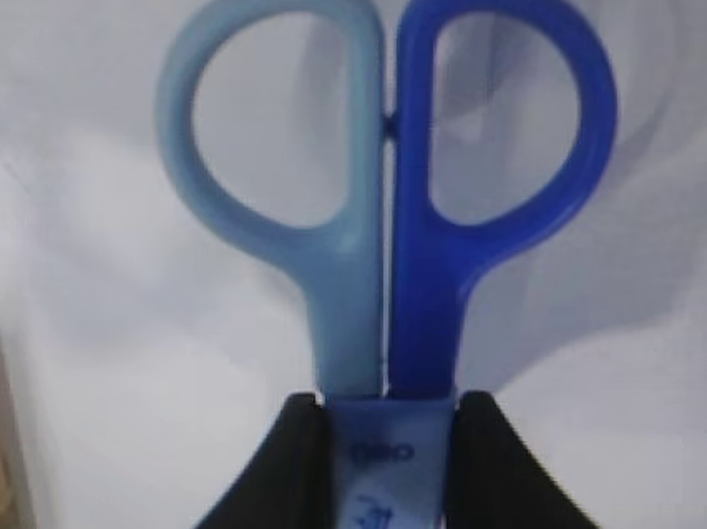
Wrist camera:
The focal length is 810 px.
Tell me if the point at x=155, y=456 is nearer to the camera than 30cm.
yes
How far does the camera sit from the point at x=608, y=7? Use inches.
4.1in
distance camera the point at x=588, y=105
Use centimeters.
9.7cm
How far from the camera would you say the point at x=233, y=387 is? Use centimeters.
13.9cm
